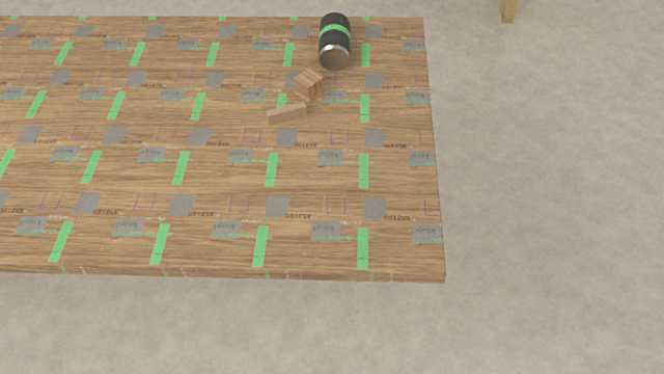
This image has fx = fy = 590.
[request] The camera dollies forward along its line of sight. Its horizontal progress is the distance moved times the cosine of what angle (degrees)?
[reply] 50 degrees
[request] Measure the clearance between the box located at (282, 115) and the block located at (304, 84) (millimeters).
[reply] 22 mm
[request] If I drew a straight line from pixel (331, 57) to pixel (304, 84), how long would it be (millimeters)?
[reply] 101 mm
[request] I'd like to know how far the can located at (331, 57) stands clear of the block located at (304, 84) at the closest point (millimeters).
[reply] 41 mm
